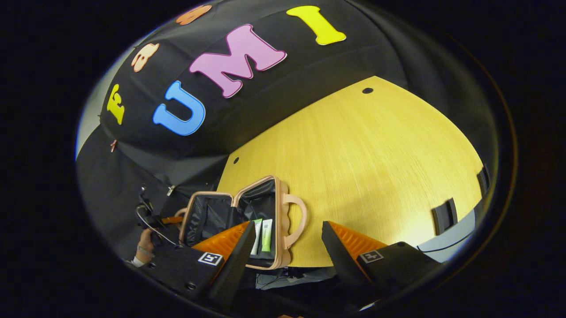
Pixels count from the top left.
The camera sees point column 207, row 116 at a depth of 25.1 in.
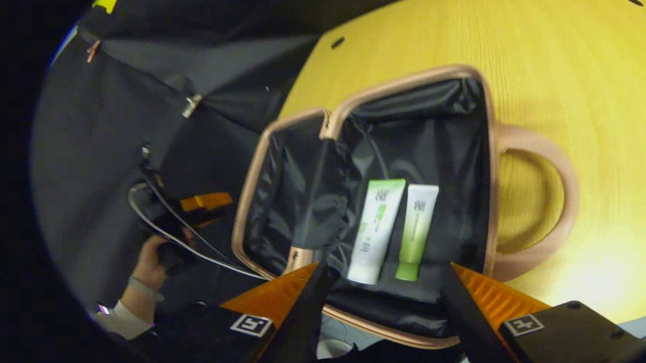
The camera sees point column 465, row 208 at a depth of 8.2 in.
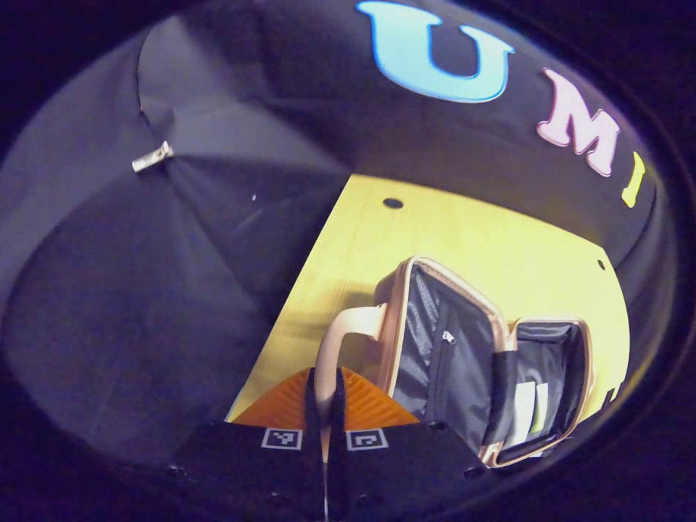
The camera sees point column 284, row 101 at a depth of 15.7 in.
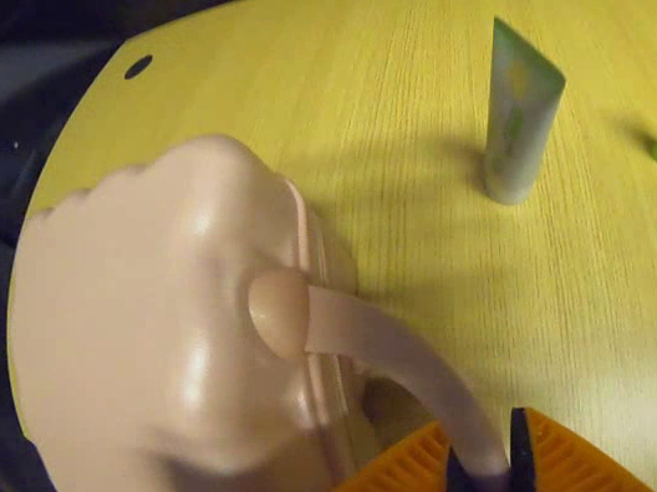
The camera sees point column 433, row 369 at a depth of 4.4 in.
